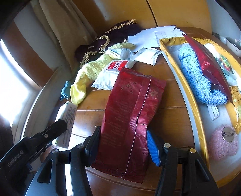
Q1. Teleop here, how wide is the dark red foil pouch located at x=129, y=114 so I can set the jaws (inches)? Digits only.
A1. 2.2

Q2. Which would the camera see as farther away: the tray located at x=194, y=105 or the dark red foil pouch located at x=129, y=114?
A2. dark red foil pouch

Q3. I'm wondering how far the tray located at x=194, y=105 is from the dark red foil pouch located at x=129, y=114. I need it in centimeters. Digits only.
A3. 7.9

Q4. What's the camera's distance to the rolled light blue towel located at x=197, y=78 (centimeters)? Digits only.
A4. 9.5

